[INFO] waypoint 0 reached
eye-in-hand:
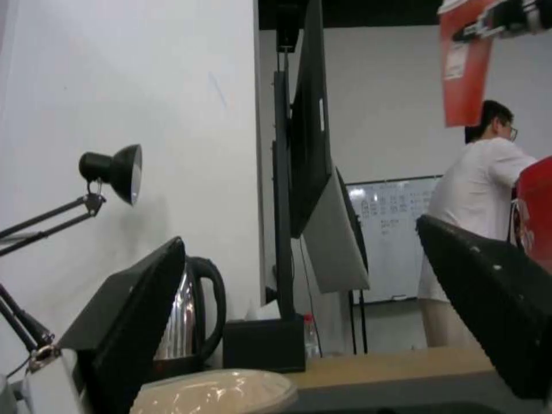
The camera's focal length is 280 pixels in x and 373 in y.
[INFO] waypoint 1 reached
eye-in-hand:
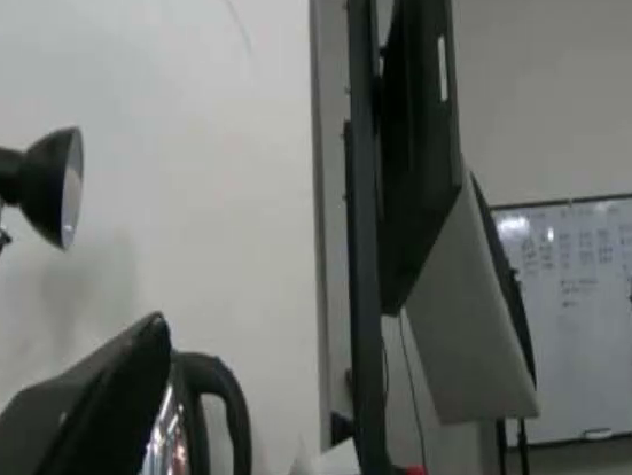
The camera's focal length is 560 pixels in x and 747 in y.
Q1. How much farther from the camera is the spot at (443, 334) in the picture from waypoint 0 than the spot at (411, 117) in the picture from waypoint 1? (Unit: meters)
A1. 0.29

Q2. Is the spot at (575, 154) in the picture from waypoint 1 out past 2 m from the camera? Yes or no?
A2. Yes.

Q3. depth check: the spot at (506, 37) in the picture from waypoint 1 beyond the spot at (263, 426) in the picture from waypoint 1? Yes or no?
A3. Yes.

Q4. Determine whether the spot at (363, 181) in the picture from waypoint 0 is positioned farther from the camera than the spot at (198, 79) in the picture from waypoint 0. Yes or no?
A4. Yes.

